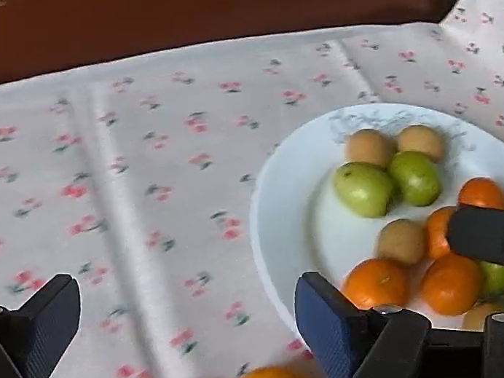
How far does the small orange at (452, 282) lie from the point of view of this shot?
23.7 centimetres
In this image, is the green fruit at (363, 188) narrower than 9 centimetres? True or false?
true
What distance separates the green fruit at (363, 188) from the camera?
28.2 centimetres
